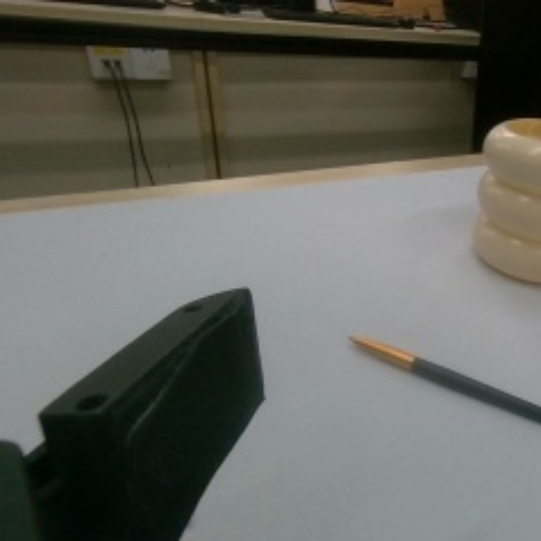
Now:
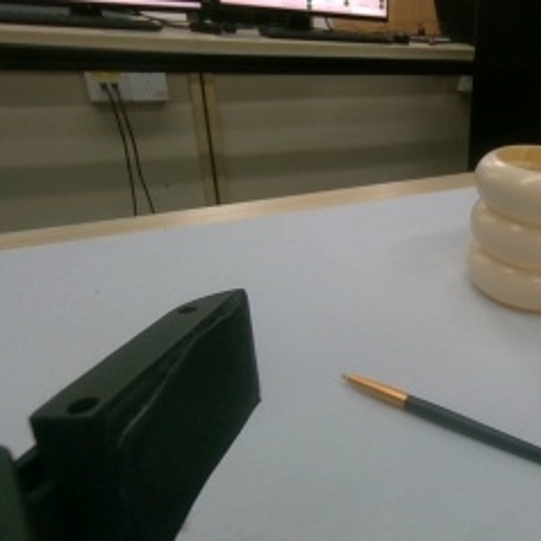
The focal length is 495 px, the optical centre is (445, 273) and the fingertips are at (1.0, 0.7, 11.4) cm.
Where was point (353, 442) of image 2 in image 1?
[361, 401]
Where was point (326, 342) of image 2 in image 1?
[333, 308]
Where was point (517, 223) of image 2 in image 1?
[525, 194]
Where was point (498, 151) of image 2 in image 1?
[507, 123]
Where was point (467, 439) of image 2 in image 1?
[474, 401]
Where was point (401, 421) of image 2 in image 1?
[409, 383]
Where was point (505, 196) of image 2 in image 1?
[514, 166]
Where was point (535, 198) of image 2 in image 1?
out of view
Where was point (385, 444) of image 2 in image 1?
[392, 404]
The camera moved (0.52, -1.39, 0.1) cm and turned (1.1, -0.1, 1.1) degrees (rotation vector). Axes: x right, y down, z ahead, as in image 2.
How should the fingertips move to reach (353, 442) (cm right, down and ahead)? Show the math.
Same point in image 1: (361, 401)
Lens distortion: small
With the camera's turn undone = (361, 401) rotated by (-1.1, 0.1, -1.1) degrees = (364, 413)
Parallax in y = 413 - 442 = -29 px
Pixels from centre = 413 - 273 = 140 px
Depth = (focal length · move down - pixels from centre · move ahead) / parallax = (495 · (-1.39) - 140 · 0.1) / (-29) = (-688.05 - 14) / (-29) = -702.05 / (-29) = 24.2 cm
Right of the camera = (x - centre x) · depth / focal length = (353 - 445) · 24.2 / 495 = -4.5 cm
Down from the camera = (y - centre y) · depth / focal length = (442 - 273) · 24.2 / 495 = 8.3 cm
From the fingertips = (right, down, depth) - fingertips = (-4.5, 8.3, 24.2) - (1.0, 0.7, 11.4) = (-5.5, 7.6, 12.8) cm
Between the fingers? no
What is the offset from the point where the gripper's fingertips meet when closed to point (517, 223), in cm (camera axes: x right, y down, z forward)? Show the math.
Same point in image 1: (525, 194)
Lens distortion: small
With the camera's turn undone = (525, 194) rotated by (-1.1, 0.1, -1.1) degrees = (524, 202)
Parallax in y = 202 - 223 = -21 px
Pixels from centre = 202 - 273 = -71 px
Depth = (focal length · move down - pixels from centre · move ahead) / parallax = (495 · (-1.39) - (-71) · 0.1) / (-21) = (-688.05 - (-7.1)) / (-21) = -680.95 / (-21) = 32.4 cm
Right of the camera = (x - centre x) · depth / focal length = (517 - 445) · 32.4 / 495 = 4.7 cm
Down from the camera = (y - centre y) · depth / focal length = (223 - 273) · 32.4 / 495 = -3.3 cm
From the fingertips = (right, down, depth) - fingertips = (4.7, -3.3, 32.4) - (1.0, 0.7, 11.4) = (3.7, -4.0, 21.0) cm
Between the fingers? no
